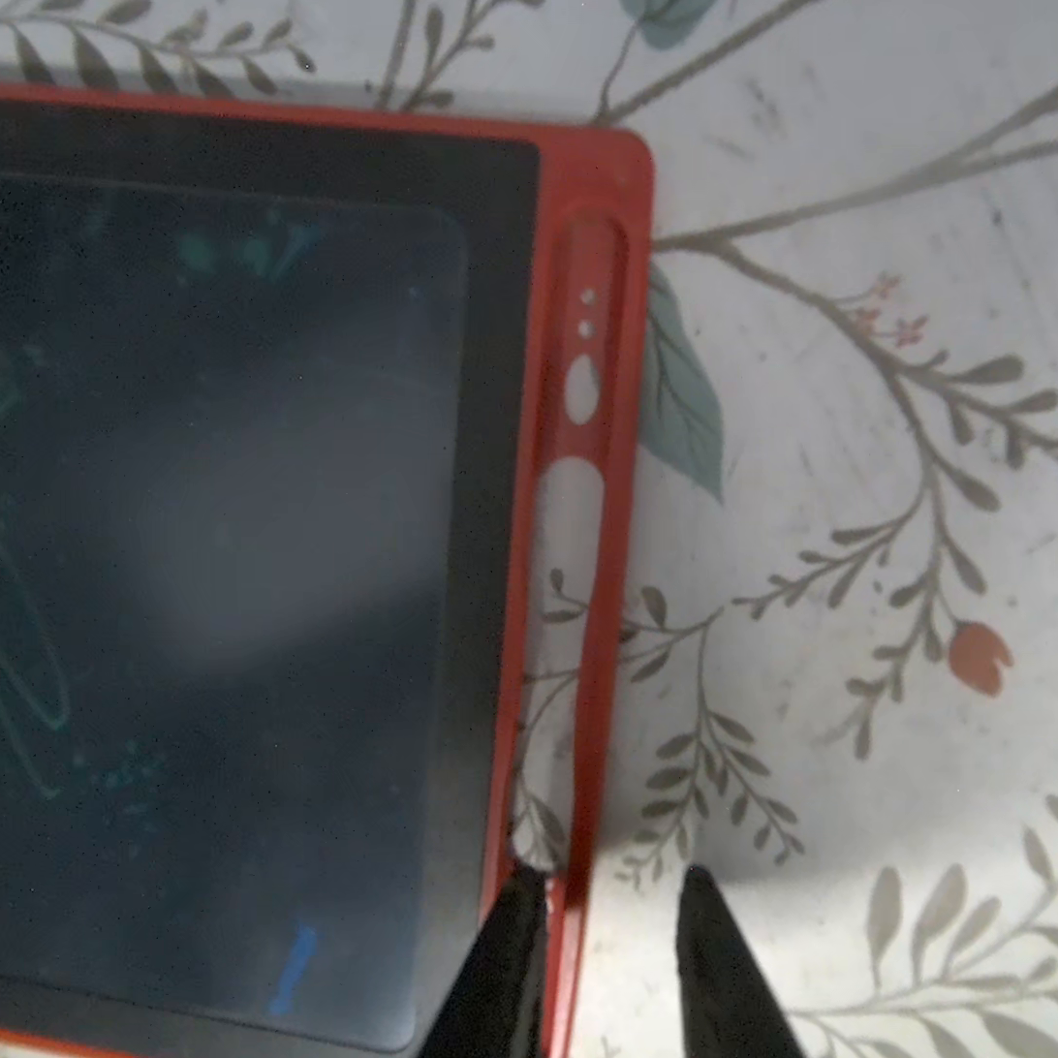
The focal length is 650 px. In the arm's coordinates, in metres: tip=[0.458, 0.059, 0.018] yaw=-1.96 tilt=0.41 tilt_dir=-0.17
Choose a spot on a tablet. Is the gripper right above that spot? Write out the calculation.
Tablet: at (143, 364)
Going straight down, the gripper lands at: (623, 880)
Offset right in the image: about -0.071 m
Offset up in the image: about 0.073 m
Image right, in the arm's axes = (cos(yaw), sin(yaw)) = (cos(-1.96), sin(-1.96)) = (-0.379, -0.925)
Image up, in the arm's axes = (-sin(yaw), cos(yaw)) = (0.925, -0.379)
Move = offset right * image right + offset up * image up = -0.071 * (-0.379, -0.925) + 0.073 * (0.925, -0.379) = (0.094, 0.038) m
New position = tip + move = (0.458, 0.059) + (0.094, 0.038) = (0.552, 0.097) m
Length of the move = sqrt(0.094^2 + 0.038^2) = 0.101 m
Lined up (within 0.02 m)? 0.101 >= 0.02, so no
